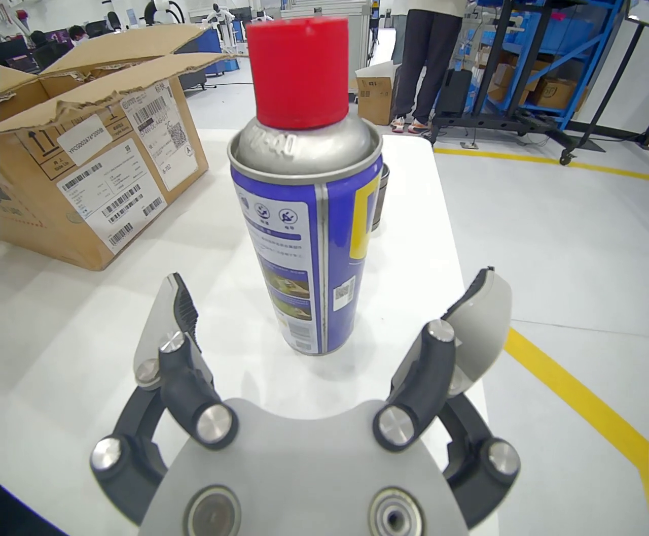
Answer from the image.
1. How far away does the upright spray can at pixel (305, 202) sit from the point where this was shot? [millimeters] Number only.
88
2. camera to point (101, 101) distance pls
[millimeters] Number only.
133
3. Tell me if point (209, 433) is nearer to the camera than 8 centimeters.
Yep
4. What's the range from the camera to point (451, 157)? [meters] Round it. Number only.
1.70
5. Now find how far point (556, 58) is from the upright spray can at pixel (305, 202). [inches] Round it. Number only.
116
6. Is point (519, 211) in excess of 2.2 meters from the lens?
Nope
